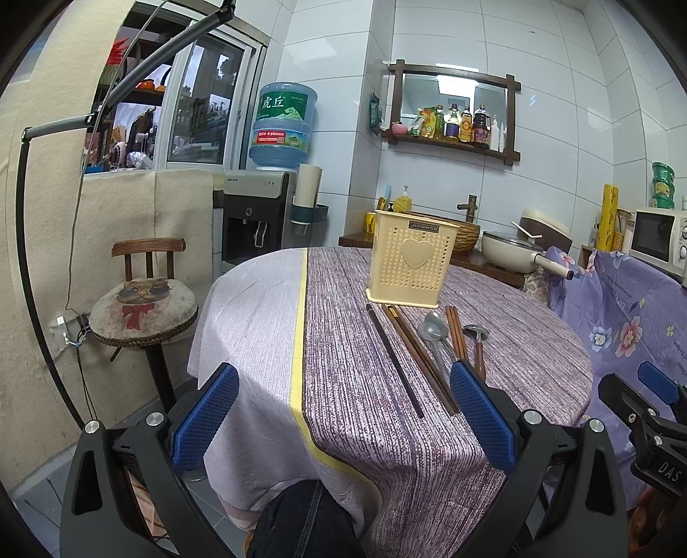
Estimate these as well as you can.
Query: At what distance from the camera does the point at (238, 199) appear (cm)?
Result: 98.2
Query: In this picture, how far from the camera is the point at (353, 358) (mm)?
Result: 290
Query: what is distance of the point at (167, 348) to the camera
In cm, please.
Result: 84.4
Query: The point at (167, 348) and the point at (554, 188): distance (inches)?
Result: 79.6
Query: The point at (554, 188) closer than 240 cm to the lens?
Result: Yes.
